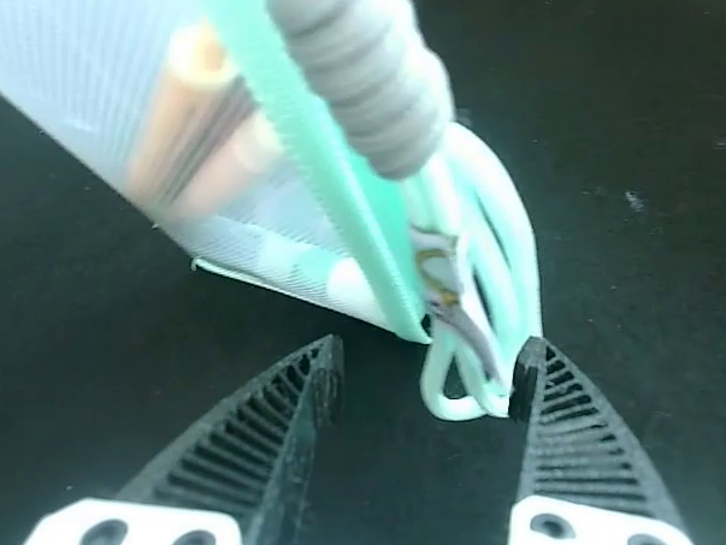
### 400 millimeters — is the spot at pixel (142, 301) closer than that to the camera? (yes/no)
Yes

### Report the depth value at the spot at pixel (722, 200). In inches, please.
9.5

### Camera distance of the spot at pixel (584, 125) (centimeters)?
28.8

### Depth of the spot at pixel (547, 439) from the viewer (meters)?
0.094

